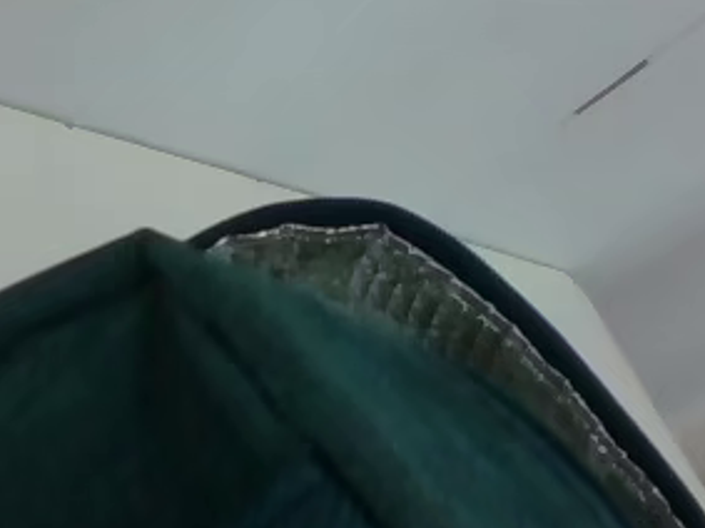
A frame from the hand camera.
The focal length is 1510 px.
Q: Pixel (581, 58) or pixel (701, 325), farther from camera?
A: pixel (701, 325)
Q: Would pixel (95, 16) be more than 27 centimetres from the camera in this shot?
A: yes
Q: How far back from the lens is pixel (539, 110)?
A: 75.6 centimetres
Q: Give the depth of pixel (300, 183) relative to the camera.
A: 71.2 centimetres
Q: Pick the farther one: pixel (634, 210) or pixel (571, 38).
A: pixel (634, 210)
